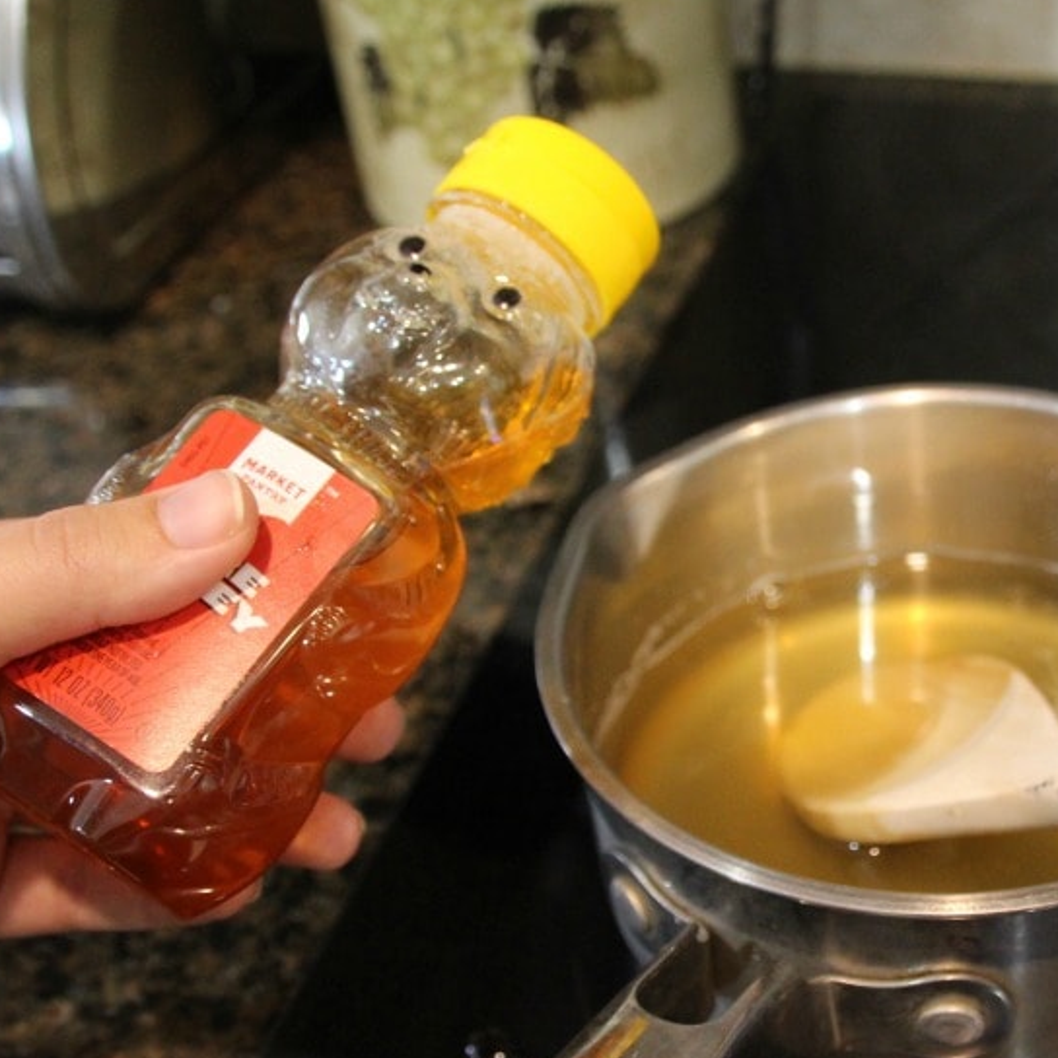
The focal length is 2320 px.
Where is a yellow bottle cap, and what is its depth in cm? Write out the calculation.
Location: (564, 199)
Edge pixels: (485, 131), (648, 267)
Size in the image = √((648 − 485)² + (267 − 131)²) = 212 px
Actual size ≈ 3.9 cm
Depth = focal length × actual size / size in the image = 2320 × 3.9 / 212 = 42.7 cm
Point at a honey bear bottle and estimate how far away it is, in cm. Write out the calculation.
Location: (333, 529)
Edge pixels: (84, 848), (599, 150)
Size in the image = √((599 − 84)² + (848 − 150)²) = 867 px
Actual size ≈ 16.0 cm
Depth = focal length × actual size / size in the image = 2320 × 16.0 / 867 = 42.8 cm
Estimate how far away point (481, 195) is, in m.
0.430
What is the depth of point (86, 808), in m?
0.404
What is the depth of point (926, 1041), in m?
0.414
